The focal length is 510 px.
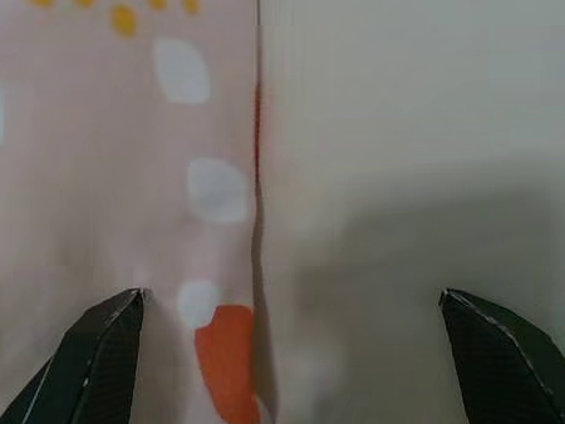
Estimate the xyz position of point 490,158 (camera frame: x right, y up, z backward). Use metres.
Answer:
(0.043, 0.011, -0.109)

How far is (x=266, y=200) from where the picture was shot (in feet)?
0.45

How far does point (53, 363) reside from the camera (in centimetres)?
8.2

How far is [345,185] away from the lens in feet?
0.42

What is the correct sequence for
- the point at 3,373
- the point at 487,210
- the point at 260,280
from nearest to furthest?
the point at 3,373 → the point at 487,210 → the point at 260,280

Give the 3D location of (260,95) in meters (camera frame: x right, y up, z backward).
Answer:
(-0.006, 0.031, -0.140)

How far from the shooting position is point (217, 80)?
5.03 inches

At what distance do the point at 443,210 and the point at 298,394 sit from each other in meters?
0.06

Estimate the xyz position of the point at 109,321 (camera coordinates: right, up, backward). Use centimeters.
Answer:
(-3.2, -2.0, -9.2)

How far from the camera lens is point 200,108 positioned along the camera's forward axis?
0.13 meters

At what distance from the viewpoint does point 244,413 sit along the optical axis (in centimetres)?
11.3

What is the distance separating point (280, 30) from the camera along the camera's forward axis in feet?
0.42

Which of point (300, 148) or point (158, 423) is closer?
point (158, 423)

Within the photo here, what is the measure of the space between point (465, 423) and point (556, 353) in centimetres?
3.0

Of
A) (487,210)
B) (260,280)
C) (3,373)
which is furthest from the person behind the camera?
(260,280)

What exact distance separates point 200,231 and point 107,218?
0.02m

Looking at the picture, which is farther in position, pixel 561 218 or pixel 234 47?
pixel 234 47

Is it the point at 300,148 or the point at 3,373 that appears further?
the point at 300,148

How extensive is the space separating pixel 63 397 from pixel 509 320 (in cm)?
7.7

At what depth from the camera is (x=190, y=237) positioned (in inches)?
4.72

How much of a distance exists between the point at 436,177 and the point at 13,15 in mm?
91

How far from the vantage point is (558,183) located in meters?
0.10
